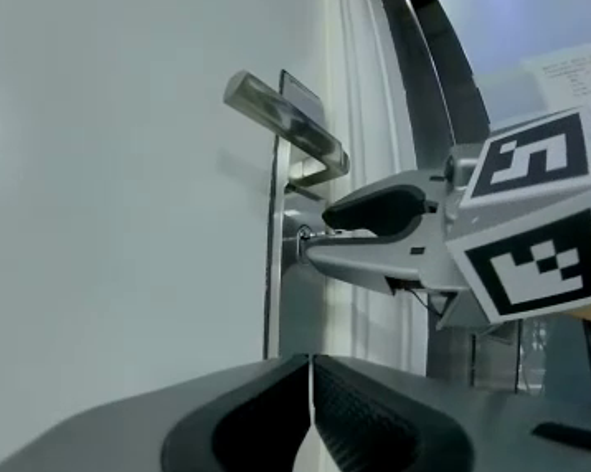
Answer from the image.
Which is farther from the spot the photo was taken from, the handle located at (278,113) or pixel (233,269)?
pixel (233,269)

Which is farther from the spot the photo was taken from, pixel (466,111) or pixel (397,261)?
pixel (466,111)

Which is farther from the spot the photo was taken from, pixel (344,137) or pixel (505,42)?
pixel (505,42)

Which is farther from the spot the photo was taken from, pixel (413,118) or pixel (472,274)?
pixel (413,118)

